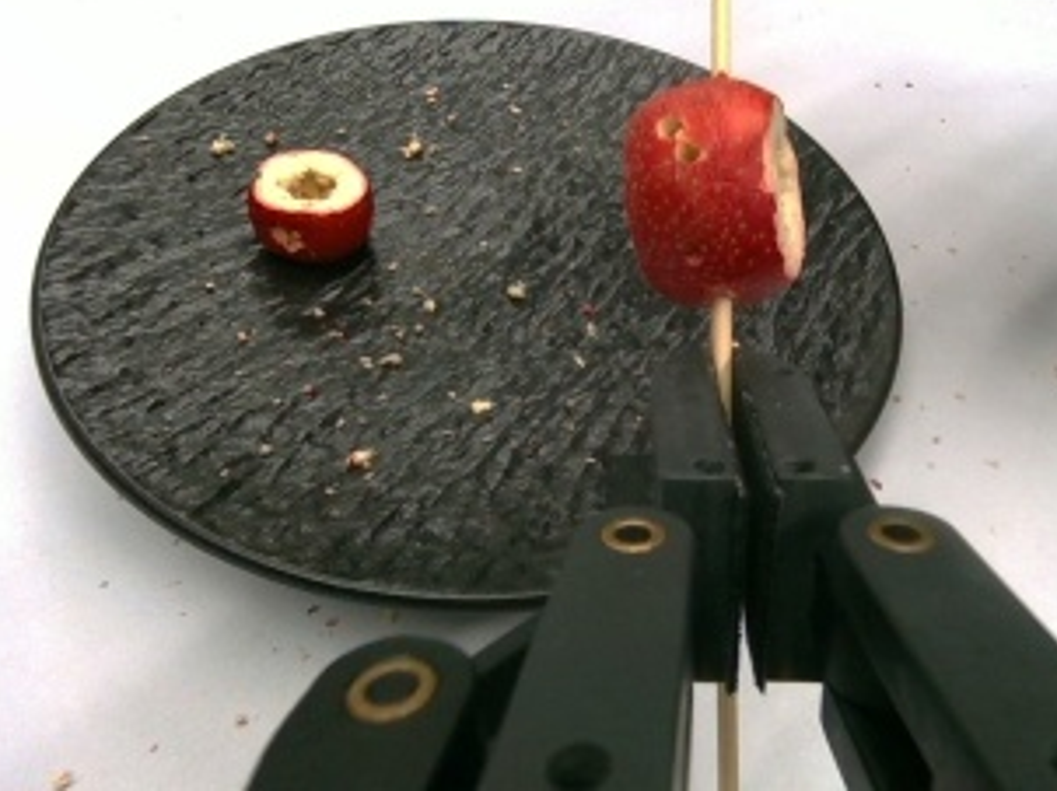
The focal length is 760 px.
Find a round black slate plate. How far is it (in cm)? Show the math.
Location: (215, 344)
Endpoints: (33, 311), (684, 311)
Size in pixels = 684 − 33 = 651 px
Physical size ≈ 14.5 cm
Depth = focal length × physical size ÷ size in pixels = 760 × 14.5 ÷ 651 = 16.9 cm
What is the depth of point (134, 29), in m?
0.268
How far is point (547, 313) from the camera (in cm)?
19.6
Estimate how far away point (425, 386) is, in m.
0.175
